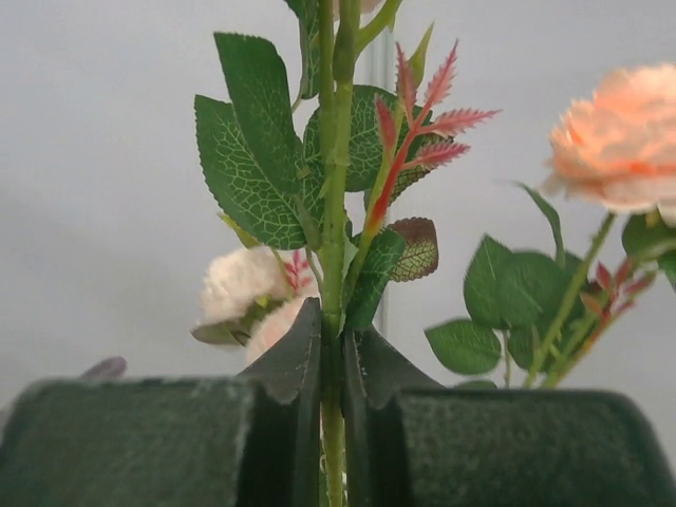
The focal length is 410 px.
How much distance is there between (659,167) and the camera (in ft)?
0.492

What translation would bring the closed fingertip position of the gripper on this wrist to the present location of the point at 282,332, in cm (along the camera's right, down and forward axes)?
(-2.8, 2.0, 6.3)

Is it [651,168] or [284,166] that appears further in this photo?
[651,168]

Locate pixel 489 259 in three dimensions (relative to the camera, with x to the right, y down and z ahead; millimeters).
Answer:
(78, 0, 214)

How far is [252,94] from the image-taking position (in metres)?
0.106

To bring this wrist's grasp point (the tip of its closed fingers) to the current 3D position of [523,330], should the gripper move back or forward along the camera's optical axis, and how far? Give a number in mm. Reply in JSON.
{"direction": "forward", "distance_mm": 52}

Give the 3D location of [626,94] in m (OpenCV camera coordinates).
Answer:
(0.115, -0.066, 0.163)

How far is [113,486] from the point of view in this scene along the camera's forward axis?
0.095 ft

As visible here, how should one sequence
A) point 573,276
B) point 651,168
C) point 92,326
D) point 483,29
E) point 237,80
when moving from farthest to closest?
point 483,29, point 92,326, point 573,276, point 651,168, point 237,80

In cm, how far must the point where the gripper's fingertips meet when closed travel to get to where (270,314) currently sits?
9.7

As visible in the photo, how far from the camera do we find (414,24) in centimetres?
56.8

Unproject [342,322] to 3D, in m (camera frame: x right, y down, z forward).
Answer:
(0.001, 0.017, 0.114)

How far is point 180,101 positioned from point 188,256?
0.567 feet

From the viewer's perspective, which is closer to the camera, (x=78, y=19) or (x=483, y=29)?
(x=78, y=19)

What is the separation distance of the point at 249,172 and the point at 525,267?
13.9cm

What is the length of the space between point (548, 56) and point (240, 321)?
450 mm

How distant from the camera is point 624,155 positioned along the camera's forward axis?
153 mm

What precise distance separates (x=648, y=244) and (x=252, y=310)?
19.7 centimetres

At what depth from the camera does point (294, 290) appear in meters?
0.251

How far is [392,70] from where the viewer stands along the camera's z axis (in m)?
0.594

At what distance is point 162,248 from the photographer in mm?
467

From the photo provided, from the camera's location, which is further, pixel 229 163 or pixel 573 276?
pixel 573 276

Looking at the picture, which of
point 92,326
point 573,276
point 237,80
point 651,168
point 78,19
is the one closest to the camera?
point 237,80

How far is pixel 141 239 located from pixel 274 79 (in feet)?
1.302

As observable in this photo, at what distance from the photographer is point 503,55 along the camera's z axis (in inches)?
19.44

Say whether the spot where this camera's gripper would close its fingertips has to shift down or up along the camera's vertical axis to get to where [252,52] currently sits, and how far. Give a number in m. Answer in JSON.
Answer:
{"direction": "up", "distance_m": 0.070}

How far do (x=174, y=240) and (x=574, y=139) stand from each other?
42.0 centimetres
